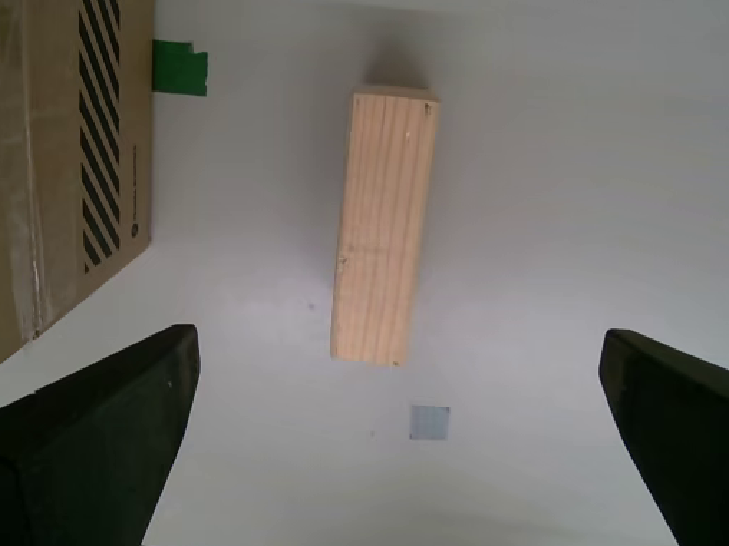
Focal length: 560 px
Prompt: What's the z-distance of the surface at 339,483 from the camera?
[A] 37.9 cm
[B] 63.6 cm
Response: A

Prompt: distance camera the surface at 435,0
[A] 46.1 cm
[B] 26.6 cm
Response: B

Prompt: distance the surface at 314,500 and the surface at 339,483
Response: 2.3 cm.

Prompt: the depth at the surface at 289,400?
[A] 35.7 cm
[B] 21.6 cm
Response: A

Prompt: Distance of the surface at 422,479 from the lens?
[A] 25.1 cm
[B] 37.3 cm
Response: B

Prompt: Calculate the distance from the surface at 600,424 to the surface at 124,483.
[A] 67.7 cm
[B] 7.8 cm
[C] 33.0 cm
[D] 16.1 cm
Response: C

Prompt: Quick one: the surface at 314,500 or the surface at 124,483, which is farther out from the camera?
[A] the surface at 124,483
[B] the surface at 314,500
Response: B

Prompt: How far into the scene is the surface at 600,424, counting from the camera?
[A] 34.9 cm
[B] 11.7 cm
[C] 60.2 cm
[D] 20.2 cm
Response: A

